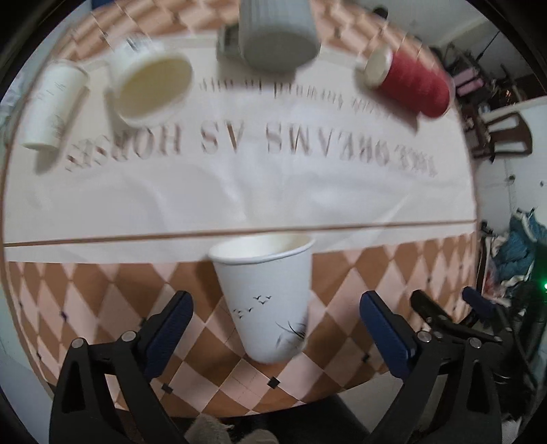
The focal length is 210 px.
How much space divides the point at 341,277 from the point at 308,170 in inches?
4.86

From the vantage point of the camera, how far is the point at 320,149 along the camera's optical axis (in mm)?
217

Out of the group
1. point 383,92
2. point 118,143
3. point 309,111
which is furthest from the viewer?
point 383,92

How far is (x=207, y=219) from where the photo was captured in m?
0.19

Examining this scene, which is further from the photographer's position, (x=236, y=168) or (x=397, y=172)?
(x=397, y=172)

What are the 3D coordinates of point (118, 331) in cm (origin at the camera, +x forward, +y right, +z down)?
(16.1, -17.0, 10.9)

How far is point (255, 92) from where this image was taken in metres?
0.20

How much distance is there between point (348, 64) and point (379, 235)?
26.1 centimetres

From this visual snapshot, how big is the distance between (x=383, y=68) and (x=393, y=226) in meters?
0.22

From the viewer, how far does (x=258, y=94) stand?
0.20 meters

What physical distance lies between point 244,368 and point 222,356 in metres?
0.03

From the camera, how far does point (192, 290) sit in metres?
0.19

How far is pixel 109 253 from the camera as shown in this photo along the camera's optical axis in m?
0.16

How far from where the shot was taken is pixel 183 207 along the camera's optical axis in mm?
184

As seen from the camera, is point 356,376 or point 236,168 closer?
point 236,168

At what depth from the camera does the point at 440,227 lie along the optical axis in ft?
0.91

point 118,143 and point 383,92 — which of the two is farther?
point 383,92

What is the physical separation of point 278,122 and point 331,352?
0.28 metres

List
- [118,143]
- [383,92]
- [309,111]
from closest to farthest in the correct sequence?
[118,143] < [309,111] < [383,92]

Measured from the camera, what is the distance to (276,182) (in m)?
0.21

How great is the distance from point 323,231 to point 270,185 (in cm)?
7.4

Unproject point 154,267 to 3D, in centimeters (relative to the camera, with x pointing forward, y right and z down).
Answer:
(17.6, -11.6, 3.6)

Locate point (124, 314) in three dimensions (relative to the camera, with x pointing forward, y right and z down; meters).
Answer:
(0.165, -0.157, 0.087)
